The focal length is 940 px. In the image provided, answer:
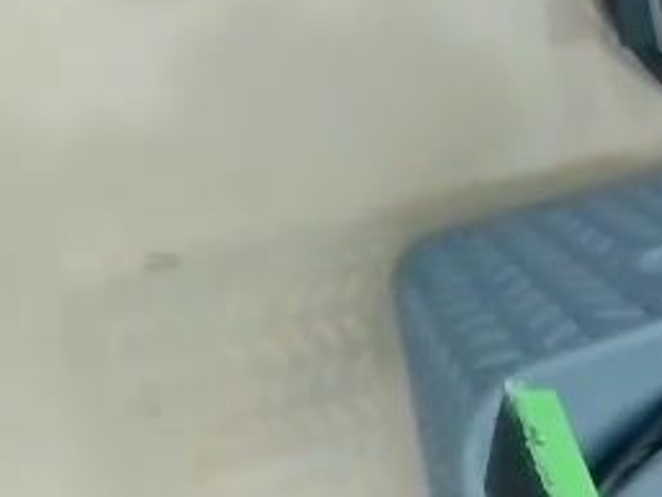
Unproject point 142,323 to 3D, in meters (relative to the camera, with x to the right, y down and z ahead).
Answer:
(-0.063, 0.026, 0.311)

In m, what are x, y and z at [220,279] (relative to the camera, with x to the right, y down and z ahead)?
(-0.037, 0.011, 0.312)

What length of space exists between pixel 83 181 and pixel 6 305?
5.0cm

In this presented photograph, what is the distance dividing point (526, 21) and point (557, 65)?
1.8 cm

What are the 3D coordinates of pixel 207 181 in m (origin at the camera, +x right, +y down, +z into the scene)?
(-0.040, -0.021, 0.299)

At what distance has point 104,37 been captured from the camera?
27.6 centimetres

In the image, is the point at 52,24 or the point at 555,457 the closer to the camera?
the point at 555,457

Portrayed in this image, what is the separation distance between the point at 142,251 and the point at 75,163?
36 mm

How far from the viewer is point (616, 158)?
12.42 inches

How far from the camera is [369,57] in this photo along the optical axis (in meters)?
0.301

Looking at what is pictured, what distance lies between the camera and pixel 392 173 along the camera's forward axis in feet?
1.040

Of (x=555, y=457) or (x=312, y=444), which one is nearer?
(x=555, y=457)

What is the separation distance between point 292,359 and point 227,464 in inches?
1.88

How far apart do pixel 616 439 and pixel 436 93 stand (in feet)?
0.493

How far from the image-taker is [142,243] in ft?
0.988

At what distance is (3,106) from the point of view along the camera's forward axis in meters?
0.277

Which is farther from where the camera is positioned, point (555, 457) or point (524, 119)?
point (524, 119)

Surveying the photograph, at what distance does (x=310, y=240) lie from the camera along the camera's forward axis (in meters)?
0.317

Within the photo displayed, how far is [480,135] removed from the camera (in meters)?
0.316

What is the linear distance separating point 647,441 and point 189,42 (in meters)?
0.224

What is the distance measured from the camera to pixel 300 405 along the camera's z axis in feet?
1.106
